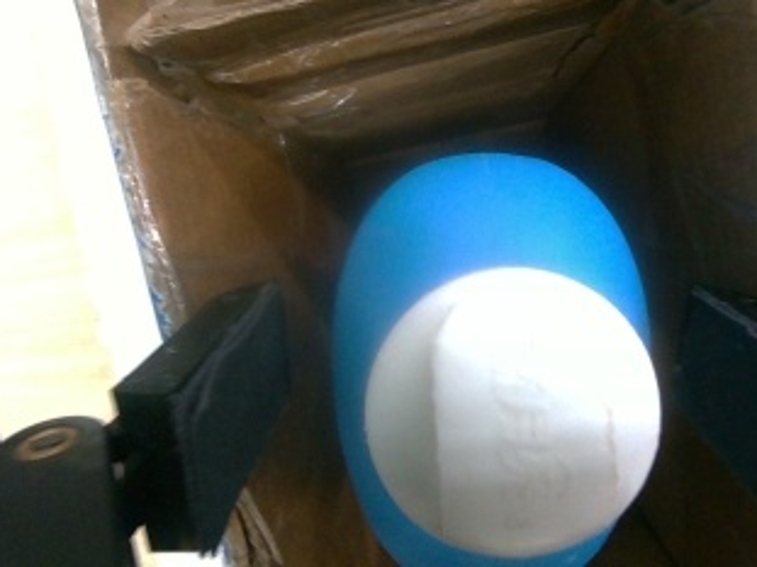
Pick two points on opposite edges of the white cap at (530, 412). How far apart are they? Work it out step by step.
Actual span ≈ 2.9 cm
Opposite edges: (366, 412), (658, 412)
Span in pixels = 658 - 366 = 292 px
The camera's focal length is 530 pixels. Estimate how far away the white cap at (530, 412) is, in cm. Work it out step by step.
Depth = focal length × actual span / span in pixels = 530 × 2.9 / 292 = 5.3 cm
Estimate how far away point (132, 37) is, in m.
0.087
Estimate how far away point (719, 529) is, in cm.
11.5
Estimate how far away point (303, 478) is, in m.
0.107
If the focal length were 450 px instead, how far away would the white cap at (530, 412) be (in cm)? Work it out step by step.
Depth = focal length × actual span / span in pixels = 450 × 2.9 / 292 = 4.5 cm
